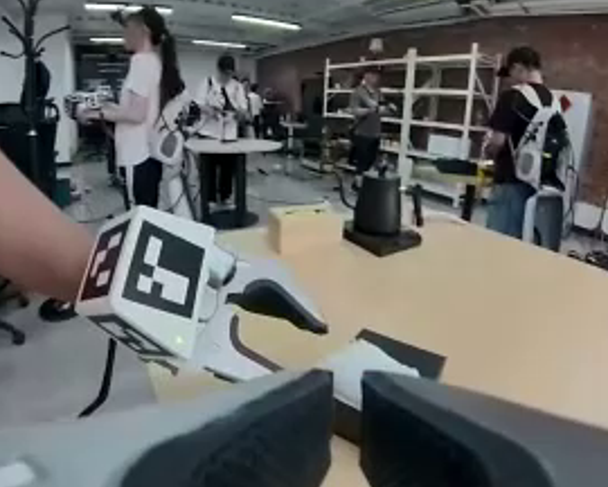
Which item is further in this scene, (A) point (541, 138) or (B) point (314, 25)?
(B) point (314, 25)

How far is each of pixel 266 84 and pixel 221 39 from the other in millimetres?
1018

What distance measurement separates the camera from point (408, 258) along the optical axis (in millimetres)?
818

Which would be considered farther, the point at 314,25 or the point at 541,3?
the point at 314,25

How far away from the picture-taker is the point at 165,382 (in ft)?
1.419

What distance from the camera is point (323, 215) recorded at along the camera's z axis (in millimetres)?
859

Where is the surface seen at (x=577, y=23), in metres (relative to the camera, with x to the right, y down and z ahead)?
(2.882, -2.290, 2.474)

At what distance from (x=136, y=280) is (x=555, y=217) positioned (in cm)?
182.9

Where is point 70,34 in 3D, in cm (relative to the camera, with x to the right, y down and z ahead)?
(-391.4, -323.9, 444.8)

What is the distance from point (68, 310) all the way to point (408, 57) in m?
4.351

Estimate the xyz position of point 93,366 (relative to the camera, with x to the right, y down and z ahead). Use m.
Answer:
(-0.935, 0.556, 1.395)

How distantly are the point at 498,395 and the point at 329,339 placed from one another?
25.8 cm

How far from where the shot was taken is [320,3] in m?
4.190

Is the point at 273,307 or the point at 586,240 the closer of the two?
the point at 273,307

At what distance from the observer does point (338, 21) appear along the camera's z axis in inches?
176.32

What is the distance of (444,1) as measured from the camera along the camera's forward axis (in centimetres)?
330.1

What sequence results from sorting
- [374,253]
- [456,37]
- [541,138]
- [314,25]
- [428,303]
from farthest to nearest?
[314,25] > [456,37] > [541,138] > [374,253] > [428,303]

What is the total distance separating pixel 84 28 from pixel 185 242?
6423 millimetres

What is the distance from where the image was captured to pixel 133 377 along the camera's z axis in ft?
4.512

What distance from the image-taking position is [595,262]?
7.364 feet

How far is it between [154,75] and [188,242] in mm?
1680

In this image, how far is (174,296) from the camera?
0.211 m

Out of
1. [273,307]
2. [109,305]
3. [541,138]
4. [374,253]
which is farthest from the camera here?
[541,138]
